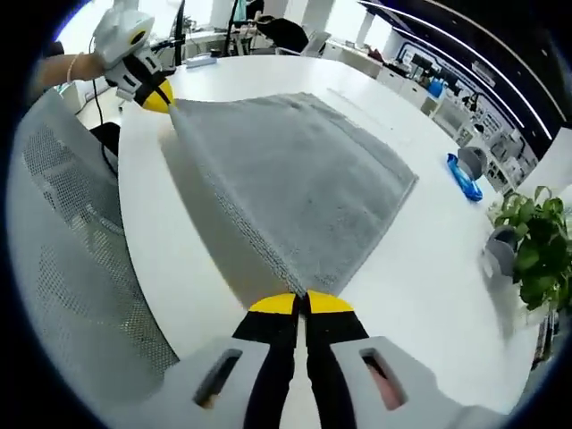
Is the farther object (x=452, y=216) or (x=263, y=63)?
(x=263, y=63)

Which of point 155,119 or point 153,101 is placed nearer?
point 153,101

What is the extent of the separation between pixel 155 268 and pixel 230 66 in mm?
658

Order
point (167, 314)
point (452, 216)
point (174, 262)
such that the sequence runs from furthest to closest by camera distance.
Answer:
point (452, 216), point (174, 262), point (167, 314)

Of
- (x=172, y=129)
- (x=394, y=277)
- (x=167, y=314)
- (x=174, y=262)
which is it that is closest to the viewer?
(x=167, y=314)

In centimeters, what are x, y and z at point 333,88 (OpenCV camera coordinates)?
(12.4, -39.5, 51.8)

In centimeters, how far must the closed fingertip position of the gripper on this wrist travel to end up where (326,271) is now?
5.7

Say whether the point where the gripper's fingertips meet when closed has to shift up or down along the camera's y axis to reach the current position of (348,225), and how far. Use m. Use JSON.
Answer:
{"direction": "up", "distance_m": 0.036}

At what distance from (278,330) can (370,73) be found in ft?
12.277

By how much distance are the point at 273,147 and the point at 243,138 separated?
0.161 feet

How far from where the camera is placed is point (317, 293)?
10.3cm

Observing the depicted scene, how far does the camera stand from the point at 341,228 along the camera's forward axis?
0.212 metres

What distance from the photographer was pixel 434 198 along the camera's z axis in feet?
1.021

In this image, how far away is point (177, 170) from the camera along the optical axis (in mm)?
212

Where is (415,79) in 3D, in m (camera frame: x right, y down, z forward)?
(2.232, -2.433, 2.372)

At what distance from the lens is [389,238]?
0.747 feet

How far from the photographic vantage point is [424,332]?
16.0cm

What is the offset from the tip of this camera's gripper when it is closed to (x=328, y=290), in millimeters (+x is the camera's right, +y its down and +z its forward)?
(21, 24, 43)

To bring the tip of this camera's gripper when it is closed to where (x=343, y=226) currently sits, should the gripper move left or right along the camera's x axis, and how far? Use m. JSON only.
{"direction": "right", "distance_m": 0.044}

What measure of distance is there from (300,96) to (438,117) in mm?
2527

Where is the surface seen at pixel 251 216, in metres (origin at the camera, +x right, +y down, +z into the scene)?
(-0.046, 0.008, 0.195)

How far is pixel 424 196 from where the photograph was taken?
0.304 metres

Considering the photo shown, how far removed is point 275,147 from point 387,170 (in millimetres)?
194

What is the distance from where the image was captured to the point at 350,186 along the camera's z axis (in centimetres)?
25.1

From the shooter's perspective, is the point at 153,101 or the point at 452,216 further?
the point at 452,216

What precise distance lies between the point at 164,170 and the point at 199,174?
0.057 m

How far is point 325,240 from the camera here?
0.199 metres
